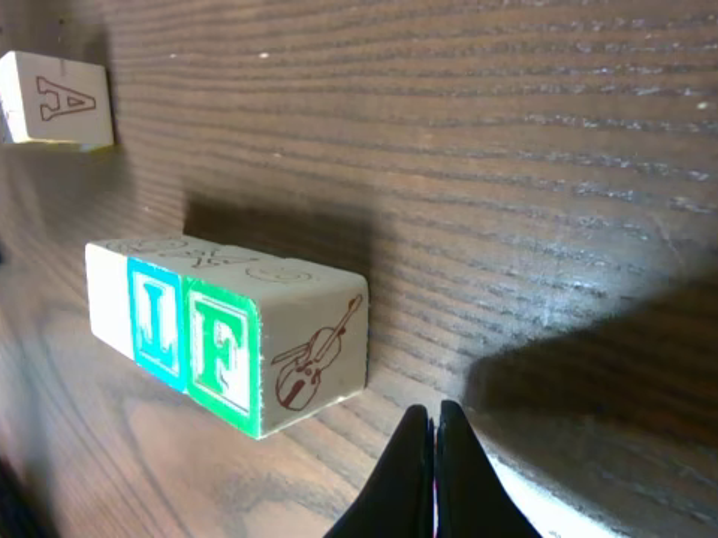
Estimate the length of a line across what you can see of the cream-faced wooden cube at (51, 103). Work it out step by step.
Physical size: about 3.1 cm
Edges: (48, 142), (56, 59)
Size in pixels = sqrt((56 - 48)^2 + (142 - 59)^2) = 83 px
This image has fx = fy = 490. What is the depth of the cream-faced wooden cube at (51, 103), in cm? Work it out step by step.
Depth = focal length * physical size / size in pixels = 490 * 3.1 / 83 = 18.3 cm
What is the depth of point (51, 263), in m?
0.262
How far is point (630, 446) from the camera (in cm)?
8.1
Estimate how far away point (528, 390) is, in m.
0.092
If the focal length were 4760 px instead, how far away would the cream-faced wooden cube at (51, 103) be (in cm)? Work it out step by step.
Depth = focal length * physical size / size in pixels = 4760 * 3.1 / 83 = 177.8 cm
